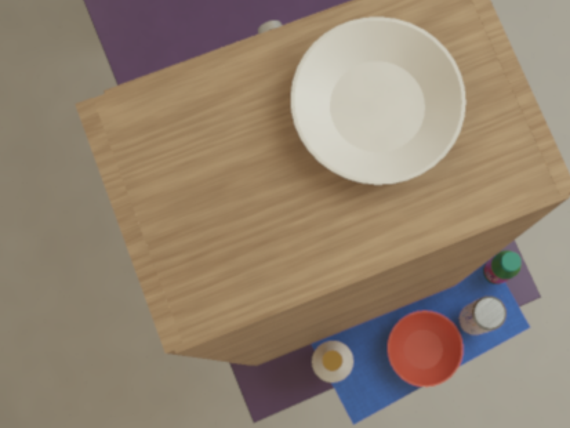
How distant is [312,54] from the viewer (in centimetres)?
67.5

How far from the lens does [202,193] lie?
67.7cm

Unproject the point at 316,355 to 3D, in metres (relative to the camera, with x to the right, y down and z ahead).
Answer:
(0.048, 0.211, 1.155)

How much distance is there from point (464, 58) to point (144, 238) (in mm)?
320

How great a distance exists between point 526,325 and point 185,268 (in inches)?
31.43

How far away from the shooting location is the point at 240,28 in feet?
4.664

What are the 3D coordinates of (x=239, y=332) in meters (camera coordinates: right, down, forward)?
(-0.039, 0.103, 0.678)

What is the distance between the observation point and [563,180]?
0.658 meters

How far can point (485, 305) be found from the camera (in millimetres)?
1158

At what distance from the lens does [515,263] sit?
118.4cm

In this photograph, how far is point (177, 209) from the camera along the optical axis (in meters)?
0.676

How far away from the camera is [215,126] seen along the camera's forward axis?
689mm

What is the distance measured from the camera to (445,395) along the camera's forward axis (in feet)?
7.095

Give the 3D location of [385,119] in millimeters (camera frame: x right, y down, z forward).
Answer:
(88, -82, 676)

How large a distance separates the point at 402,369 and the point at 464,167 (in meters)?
0.662
